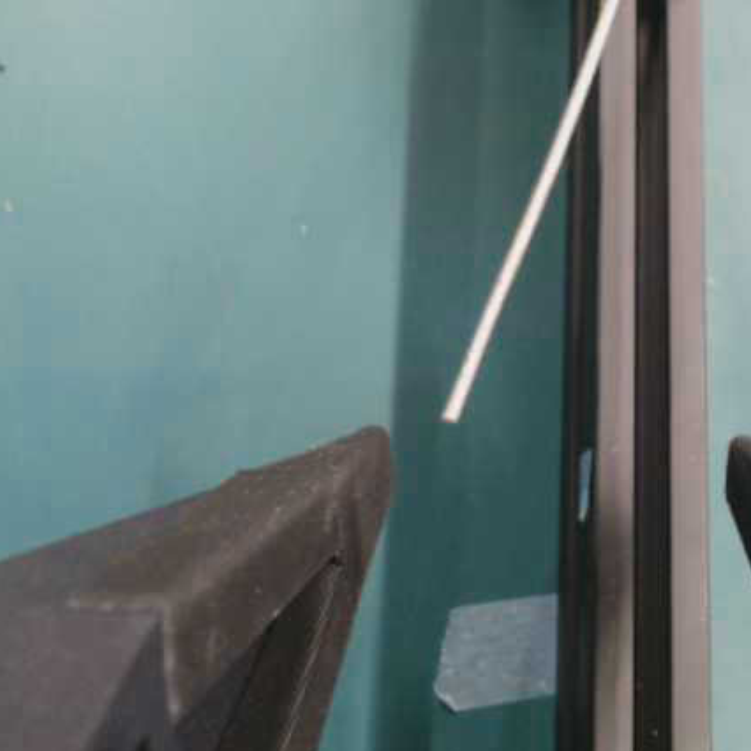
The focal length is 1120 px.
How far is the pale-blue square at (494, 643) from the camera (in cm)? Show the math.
Actual size ≈ 1.8 cm
Edges: (489, 601), (502, 704)
Size in the image = √((502 − 489)² + (704 − 601)²) = 104 px
Depth = focal length × actual size / size in the image = 1120 × 1.8 / 104 = 19.4 cm
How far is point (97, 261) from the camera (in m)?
0.200
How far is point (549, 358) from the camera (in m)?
0.220
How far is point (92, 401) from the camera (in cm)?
19.3
